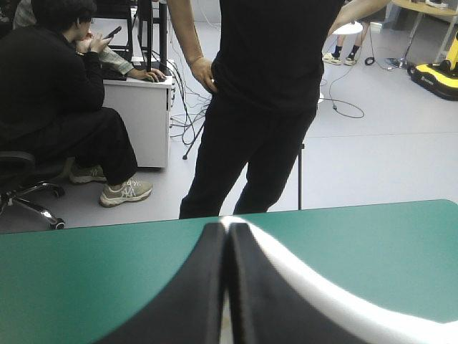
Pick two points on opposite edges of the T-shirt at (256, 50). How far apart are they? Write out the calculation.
Actual size ~ 31.2 cm
Endpoints: (220, 47), (321, 58)
Apparent size = sqrt((321 - 220)**2 + (58 - 47)**2) = 102 px
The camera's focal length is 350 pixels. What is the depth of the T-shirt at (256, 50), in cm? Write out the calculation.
Depth = focal length * actual size / apparent size = 350 * 31.2 / 102 = 107.1 cm
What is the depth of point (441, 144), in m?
2.894
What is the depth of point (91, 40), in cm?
170.0
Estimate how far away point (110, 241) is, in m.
0.730
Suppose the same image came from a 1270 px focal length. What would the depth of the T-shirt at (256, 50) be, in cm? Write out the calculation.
Depth = focal length * actual size / apparent size = 1270 * 31.2 / 102 = 388.5 cm
